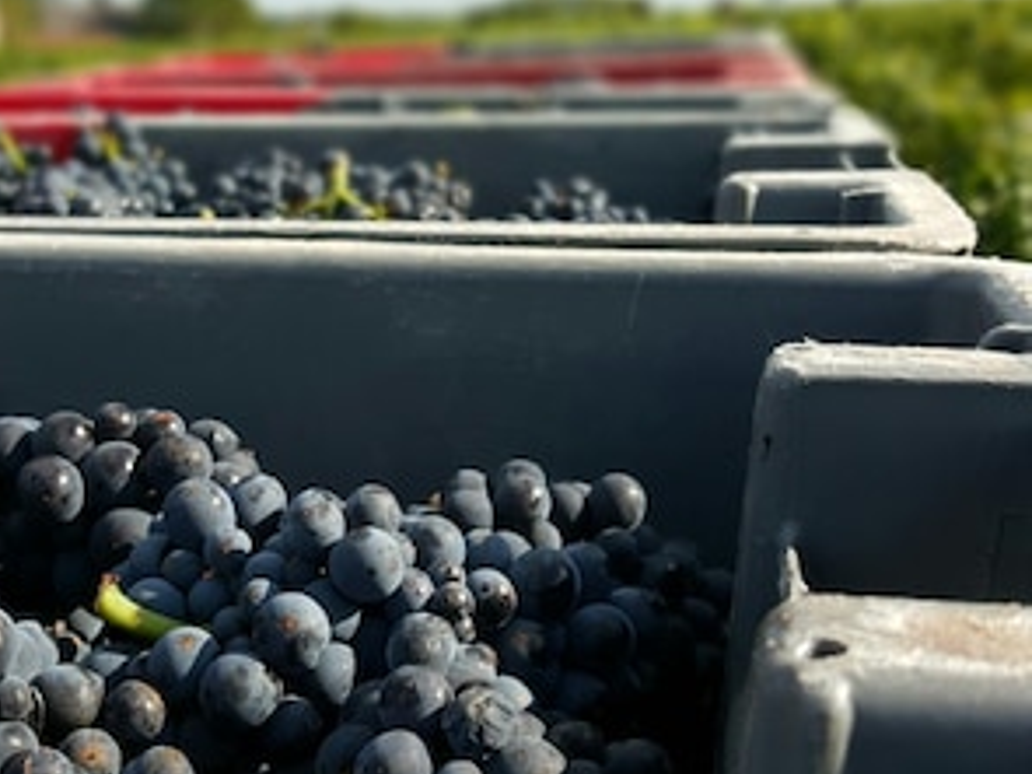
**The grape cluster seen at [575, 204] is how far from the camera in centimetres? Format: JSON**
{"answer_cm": 194}

